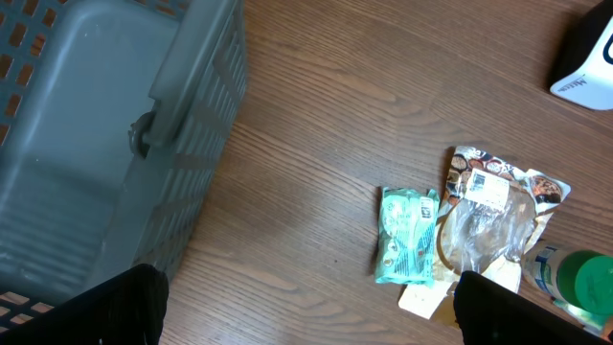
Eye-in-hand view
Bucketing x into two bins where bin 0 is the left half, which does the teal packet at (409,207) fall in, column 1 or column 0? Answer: column 1
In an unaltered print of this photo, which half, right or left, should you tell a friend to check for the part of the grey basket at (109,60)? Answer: left
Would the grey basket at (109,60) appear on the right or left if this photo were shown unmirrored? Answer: left
